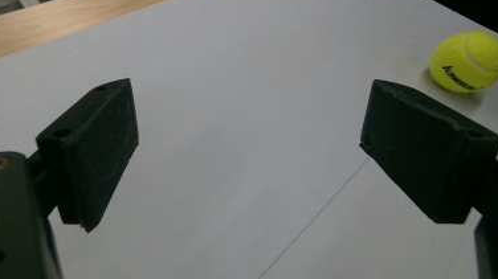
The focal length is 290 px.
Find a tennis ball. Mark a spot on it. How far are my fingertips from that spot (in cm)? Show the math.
Where the fingertips would meet: pixel (244, 108), depth ≈ 10.8 cm
Tennis ball: pixel (468, 61), depth ≈ 29.3 cm
Ahead = object depth - fingertip depth = 29.3 - 10.8 = 18.5 cm
Right of the fingertips ≈ 23.9 cm
Down from the fingertips ≈ -5.6 cm
Total distance = √(ahead² + right² + down²) = √(18.5² + 23.9² + (-5.6)²) = 30.7 cm
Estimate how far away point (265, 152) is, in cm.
25.2
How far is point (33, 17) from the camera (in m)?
0.346
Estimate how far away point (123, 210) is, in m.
0.205
